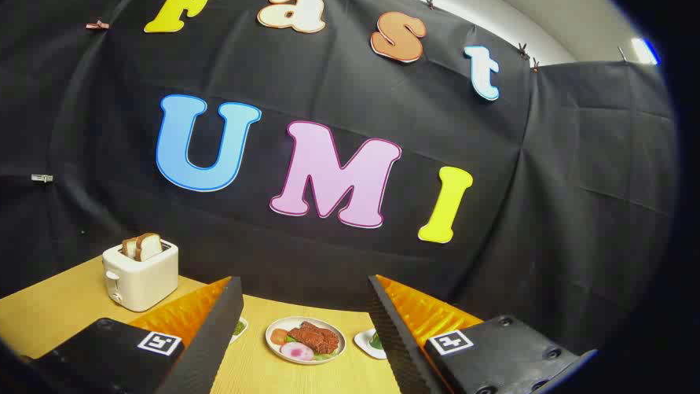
Please report the distance between the lens and the white toaster seen at [139, 271].

about 40.5 centimeters

How far from the camera would you say the round plate seen at [306, 340] is?

about 53.1 centimeters

Depth of the spot at [485, 234] from the viewer?

about 87.5 centimeters

Give me the direct distance from the round plate seen at [306, 340] to the white toaster seen at [139, 271].

about 43.1 centimeters

Work out how far the spot at [115, 51] is from the camera's viewpoint.

about 46.8 centimeters

How far would I have to move to get from the spot at [298, 12] to the spot at [485, 234] in a straight line?

about 109.5 centimeters

